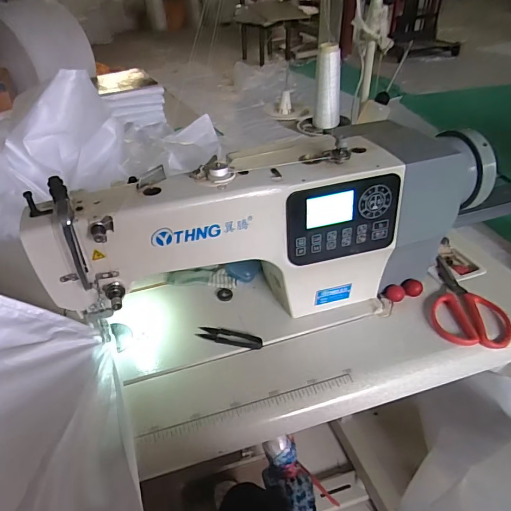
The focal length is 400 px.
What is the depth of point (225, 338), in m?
0.579
